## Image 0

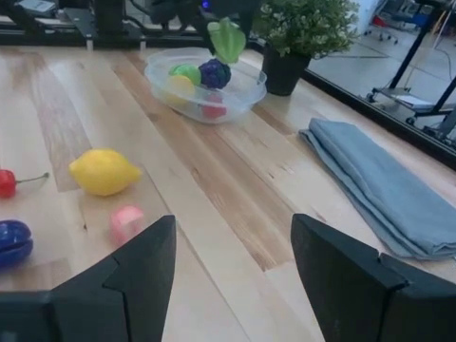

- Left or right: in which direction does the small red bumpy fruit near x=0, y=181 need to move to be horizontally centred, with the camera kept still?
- Right.
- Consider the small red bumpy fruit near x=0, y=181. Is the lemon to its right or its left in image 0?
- Right.
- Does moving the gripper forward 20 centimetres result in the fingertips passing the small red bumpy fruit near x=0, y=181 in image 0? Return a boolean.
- True
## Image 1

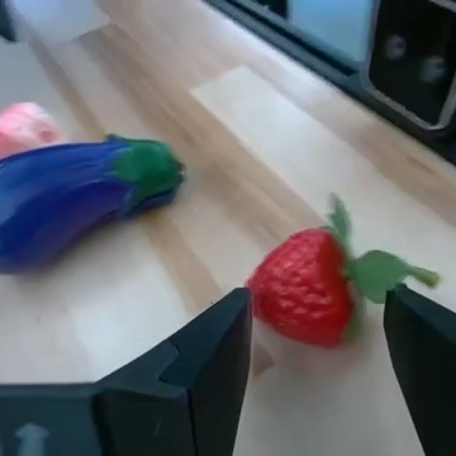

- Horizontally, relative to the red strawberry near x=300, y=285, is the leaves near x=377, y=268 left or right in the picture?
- Right.
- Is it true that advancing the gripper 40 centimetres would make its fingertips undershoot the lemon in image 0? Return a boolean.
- False
